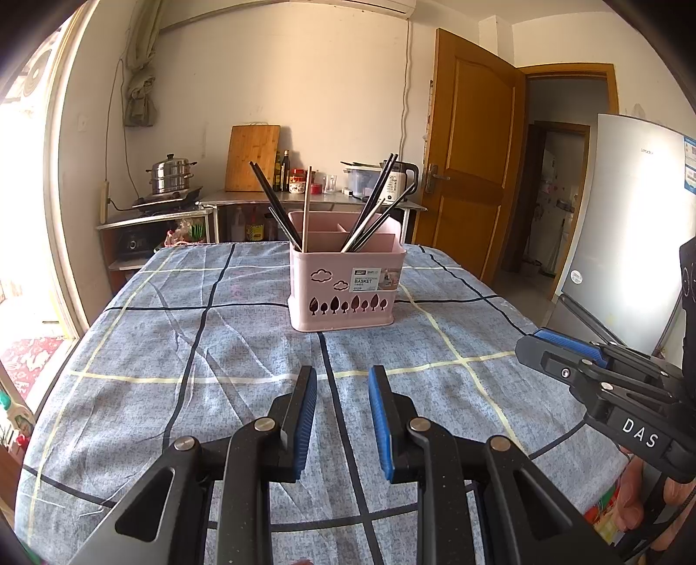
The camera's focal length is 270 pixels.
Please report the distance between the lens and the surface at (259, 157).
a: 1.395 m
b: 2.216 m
a

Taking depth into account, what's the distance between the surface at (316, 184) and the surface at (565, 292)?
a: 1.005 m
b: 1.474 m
b

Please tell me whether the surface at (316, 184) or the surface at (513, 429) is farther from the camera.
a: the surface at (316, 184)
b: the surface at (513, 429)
a

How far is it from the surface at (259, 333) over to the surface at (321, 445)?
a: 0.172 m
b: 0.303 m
a

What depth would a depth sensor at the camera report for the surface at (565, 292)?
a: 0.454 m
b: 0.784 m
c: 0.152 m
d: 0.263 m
b

